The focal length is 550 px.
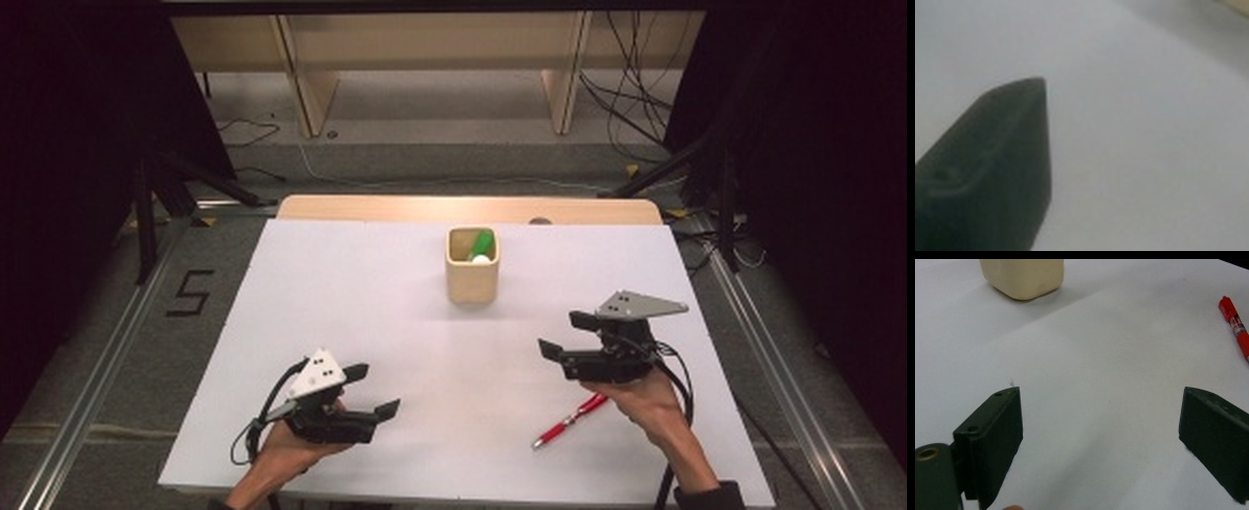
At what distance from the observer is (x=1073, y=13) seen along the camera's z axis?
0.318m

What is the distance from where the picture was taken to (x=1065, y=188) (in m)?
0.249

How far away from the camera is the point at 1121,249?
22.7 centimetres

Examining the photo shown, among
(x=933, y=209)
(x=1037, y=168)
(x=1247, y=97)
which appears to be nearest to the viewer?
(x=933, y=209)

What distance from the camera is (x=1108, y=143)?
0.259 metres

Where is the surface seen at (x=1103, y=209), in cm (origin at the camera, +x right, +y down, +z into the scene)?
(1.0, 3.5, 23.9)

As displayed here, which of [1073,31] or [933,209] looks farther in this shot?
[1073,31]

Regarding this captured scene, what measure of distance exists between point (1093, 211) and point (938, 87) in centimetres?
11.7

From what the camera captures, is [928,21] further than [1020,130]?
Yes

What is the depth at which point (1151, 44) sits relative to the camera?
0.951ft

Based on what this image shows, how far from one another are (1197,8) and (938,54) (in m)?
0.146

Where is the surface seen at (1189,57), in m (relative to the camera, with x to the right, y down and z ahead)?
(0.056, -0.035, 0.279)

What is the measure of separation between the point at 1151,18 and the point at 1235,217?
12.7cm

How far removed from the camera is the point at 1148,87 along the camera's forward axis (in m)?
0.273

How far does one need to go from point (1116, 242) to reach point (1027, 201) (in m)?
0.147

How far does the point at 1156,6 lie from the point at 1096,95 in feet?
0.228

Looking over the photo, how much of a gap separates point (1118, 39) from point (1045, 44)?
1.61 inches

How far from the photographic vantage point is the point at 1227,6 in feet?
0.967

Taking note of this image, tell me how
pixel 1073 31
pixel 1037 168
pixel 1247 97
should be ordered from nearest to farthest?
pixel 1037 168 < pixel 1247 97 < pixel 1073 31

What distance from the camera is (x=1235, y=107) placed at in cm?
25.4

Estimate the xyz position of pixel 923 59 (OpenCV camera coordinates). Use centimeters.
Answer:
(-8.6, -3.7, 31.9)

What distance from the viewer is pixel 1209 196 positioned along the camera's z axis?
0.230 meters

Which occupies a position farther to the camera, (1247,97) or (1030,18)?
(1030,18)
